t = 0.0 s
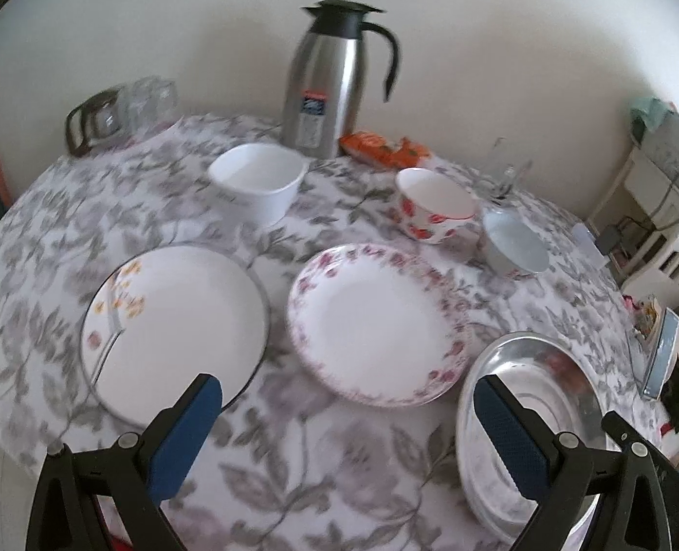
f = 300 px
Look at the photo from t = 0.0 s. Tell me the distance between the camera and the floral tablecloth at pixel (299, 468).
About 19.5 centimeters
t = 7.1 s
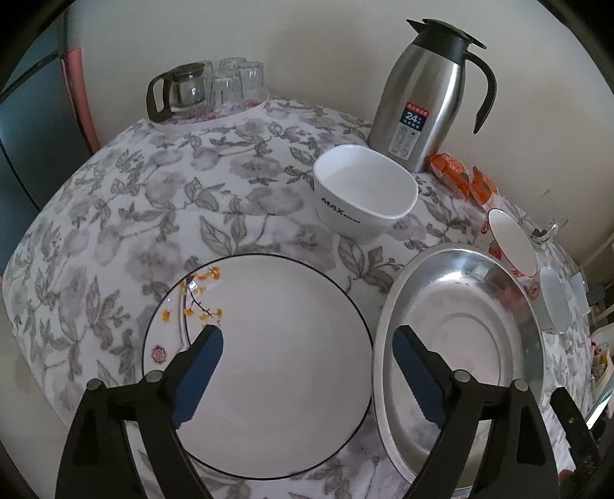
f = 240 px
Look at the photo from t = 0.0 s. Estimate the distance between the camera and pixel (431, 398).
About 22.5 centimeters
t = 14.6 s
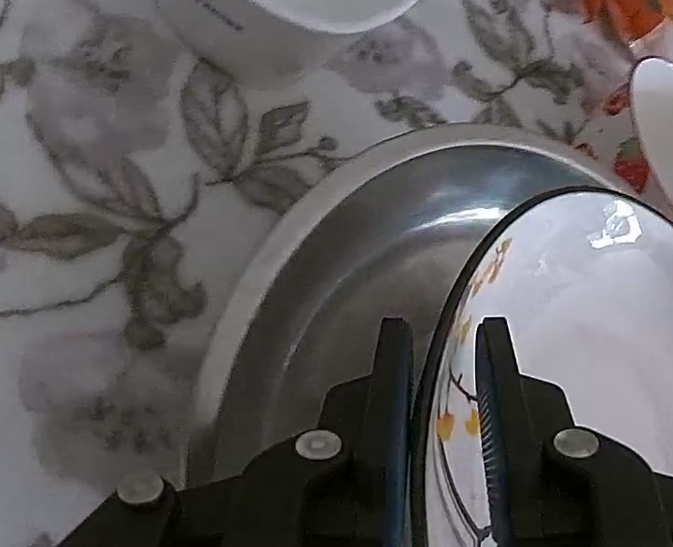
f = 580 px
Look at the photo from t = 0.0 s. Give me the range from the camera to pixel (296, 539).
About 15.5 centimeters
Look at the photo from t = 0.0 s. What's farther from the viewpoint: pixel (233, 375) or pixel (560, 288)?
Pixel (560, 288)
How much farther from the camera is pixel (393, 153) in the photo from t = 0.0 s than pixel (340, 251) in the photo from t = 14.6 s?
31.2 centimeters
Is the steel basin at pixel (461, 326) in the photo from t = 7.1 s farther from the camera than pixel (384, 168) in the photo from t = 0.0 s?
Nope
